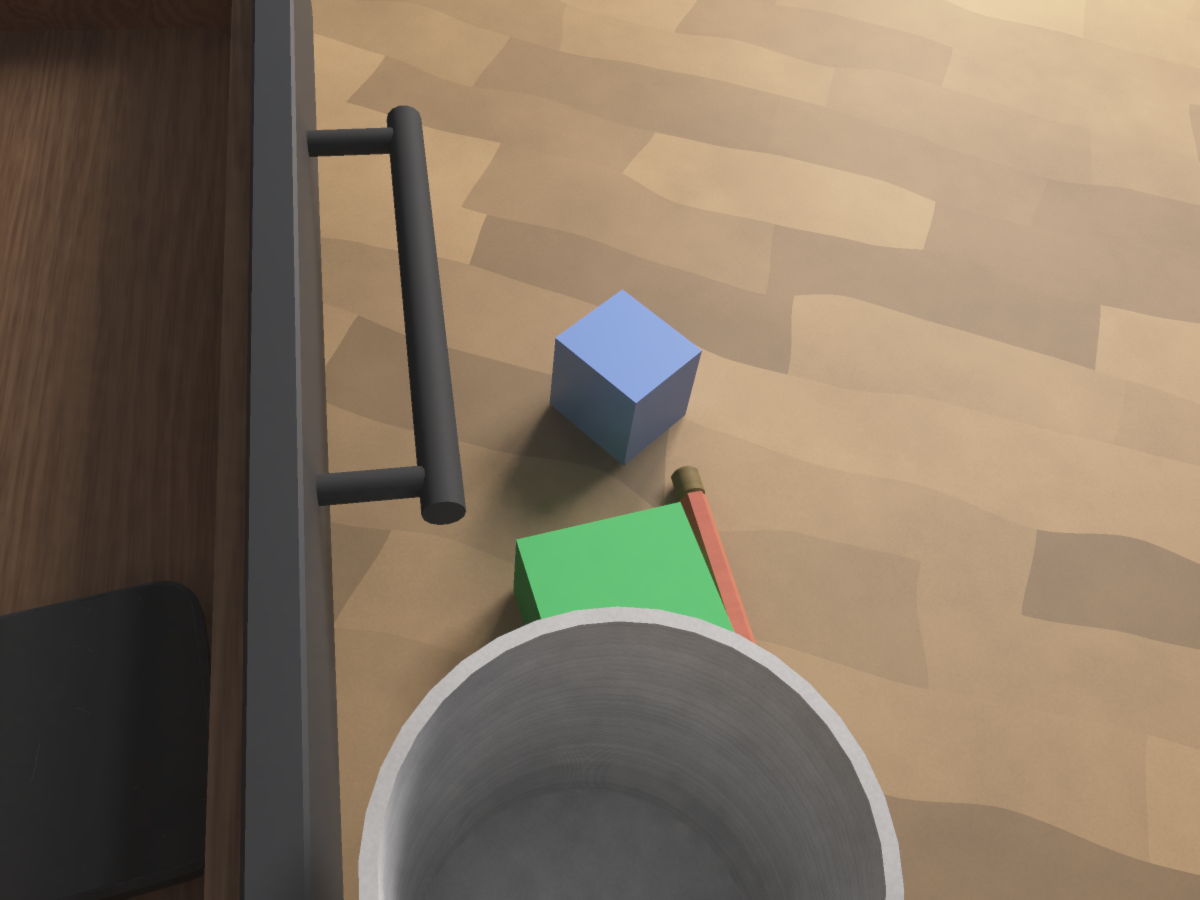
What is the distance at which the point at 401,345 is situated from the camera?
36.9 cm

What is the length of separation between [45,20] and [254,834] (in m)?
0.341

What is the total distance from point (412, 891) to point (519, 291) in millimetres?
210

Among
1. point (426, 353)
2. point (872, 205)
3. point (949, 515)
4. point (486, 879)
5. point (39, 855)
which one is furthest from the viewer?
point (872, 205)

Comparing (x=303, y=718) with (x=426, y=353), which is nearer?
(x=303, y=718)

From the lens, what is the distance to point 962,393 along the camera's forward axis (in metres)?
0.379

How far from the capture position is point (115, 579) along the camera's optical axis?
0.949 ft

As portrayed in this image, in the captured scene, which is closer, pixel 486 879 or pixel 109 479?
pixel 486 879

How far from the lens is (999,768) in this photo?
0.997 ft

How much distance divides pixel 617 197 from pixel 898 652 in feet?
0.651

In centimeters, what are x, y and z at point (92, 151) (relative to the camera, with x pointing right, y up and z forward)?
(-17.2, 10.1, 37.8)

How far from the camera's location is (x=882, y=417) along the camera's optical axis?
37.0cm

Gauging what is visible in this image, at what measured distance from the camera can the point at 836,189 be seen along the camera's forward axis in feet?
1.419

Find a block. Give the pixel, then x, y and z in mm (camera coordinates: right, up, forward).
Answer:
(623, 376), at (7, 22, 328)

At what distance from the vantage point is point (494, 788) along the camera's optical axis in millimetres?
261

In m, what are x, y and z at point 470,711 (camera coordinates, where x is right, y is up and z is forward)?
(-0.025, -0.050, 0.211)

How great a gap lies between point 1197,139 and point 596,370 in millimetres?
311

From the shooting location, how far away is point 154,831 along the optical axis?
247 millimetres
